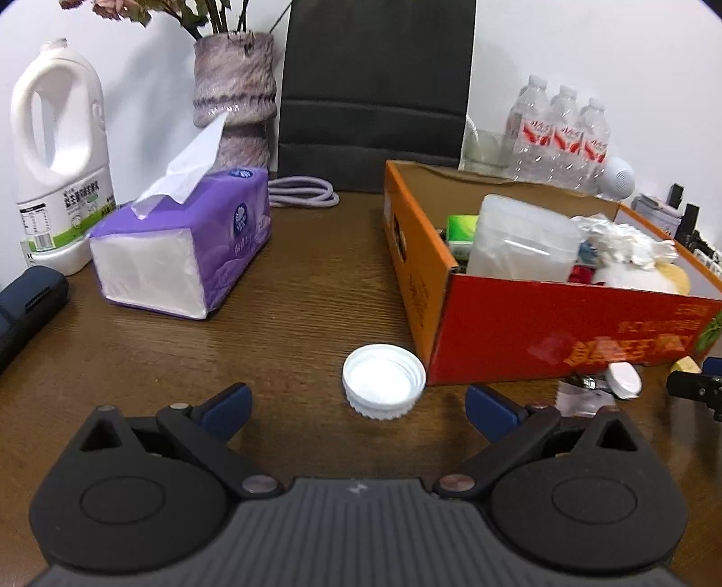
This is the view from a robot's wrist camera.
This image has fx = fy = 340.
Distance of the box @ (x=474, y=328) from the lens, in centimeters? 15.7 centimeters.
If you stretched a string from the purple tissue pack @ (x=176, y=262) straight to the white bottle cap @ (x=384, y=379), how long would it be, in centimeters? 14.0 centimeters.
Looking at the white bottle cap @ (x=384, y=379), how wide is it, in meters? 0.041 meters.
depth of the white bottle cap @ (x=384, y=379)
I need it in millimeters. 162 millimeters.
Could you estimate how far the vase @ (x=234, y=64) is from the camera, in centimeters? 36.2 centimeters.
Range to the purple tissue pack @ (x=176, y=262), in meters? 0.184 meters.
